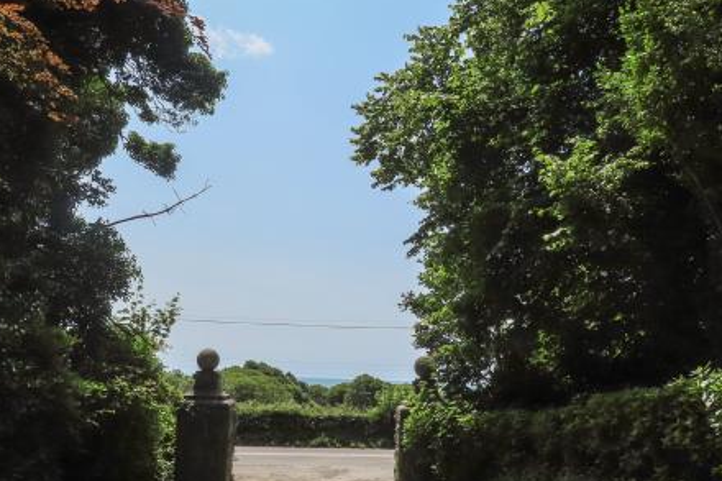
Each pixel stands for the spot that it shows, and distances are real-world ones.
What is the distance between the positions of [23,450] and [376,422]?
22.2 metres

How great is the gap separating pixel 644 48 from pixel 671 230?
3.22 m

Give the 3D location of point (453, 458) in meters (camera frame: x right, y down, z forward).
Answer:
(1.82, 4.27, 16.61)

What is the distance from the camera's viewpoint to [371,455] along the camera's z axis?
29804 mm

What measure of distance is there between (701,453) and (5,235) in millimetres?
11003

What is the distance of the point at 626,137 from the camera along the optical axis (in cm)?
1263

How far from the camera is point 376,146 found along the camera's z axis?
61.8 feet

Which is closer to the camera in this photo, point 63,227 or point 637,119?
point 637,119

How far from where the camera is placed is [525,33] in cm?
1546

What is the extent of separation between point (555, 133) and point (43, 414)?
9.30m

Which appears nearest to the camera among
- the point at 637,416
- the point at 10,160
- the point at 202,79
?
the point at 637,416

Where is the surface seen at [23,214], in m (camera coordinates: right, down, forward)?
(-5.78, -0.45, 14.59)

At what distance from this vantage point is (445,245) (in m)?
15.3

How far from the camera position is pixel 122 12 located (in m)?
16.6

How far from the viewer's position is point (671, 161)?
11.5 m

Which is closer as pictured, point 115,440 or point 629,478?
point 629,478

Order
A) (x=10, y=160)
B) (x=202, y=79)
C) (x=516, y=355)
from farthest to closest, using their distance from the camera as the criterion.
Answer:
(x=202, y=79) > (x=516, y=355) > (x=10, y=160)

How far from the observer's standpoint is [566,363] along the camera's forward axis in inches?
587

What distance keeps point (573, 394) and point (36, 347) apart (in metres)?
8.82

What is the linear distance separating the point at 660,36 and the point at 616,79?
1.21 m

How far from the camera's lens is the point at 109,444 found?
14.5 meters

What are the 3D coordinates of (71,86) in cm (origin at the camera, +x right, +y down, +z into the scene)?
(-538, -286, 1581)

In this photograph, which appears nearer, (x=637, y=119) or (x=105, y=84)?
(x=637, y=119)
